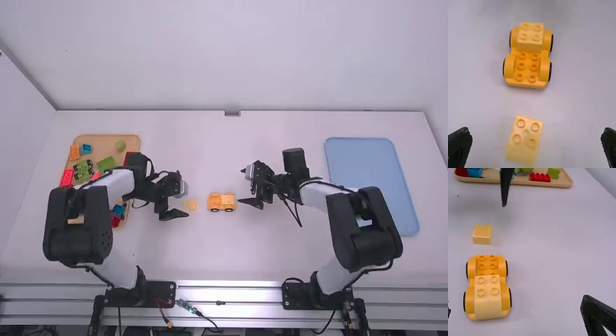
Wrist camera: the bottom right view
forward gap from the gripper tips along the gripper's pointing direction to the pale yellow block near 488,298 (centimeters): 5.3
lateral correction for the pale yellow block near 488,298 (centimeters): left 3.1
